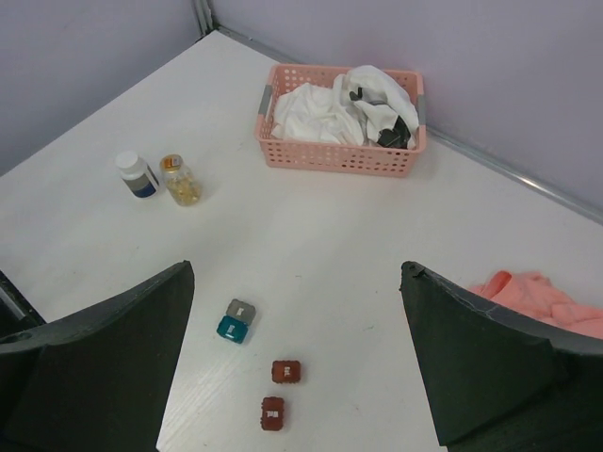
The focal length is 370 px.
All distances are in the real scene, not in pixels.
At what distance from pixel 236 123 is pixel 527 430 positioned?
76.5 centimetres

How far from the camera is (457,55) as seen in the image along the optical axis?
622mm

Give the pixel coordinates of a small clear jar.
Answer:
(180, 182)

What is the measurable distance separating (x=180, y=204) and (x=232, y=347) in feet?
0.92

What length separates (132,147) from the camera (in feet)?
2.45

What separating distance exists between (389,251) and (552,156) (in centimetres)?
33.7

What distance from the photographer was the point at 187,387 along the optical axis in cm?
51.8

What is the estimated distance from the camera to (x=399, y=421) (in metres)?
0.49

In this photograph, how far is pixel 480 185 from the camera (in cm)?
66.9

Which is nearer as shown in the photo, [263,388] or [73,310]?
[263,388]

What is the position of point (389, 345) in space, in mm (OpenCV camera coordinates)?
(129, 172, 536)

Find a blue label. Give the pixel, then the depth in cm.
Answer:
(138,175), 63.1 cm

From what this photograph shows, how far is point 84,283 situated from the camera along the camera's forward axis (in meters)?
0.60

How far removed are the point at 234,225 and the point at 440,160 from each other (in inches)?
16.04

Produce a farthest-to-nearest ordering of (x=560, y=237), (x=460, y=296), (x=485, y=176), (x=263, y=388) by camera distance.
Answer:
(x=485, y=176) → (x=560, y=237) → (x=263, y=388) → (x=460, y=296)

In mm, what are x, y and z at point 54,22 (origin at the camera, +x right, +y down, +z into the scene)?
(-479, -397, 705)

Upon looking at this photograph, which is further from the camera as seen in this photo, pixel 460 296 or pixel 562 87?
pixel 562 87

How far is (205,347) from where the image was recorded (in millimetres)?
544

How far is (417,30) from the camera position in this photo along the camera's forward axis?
0.64m
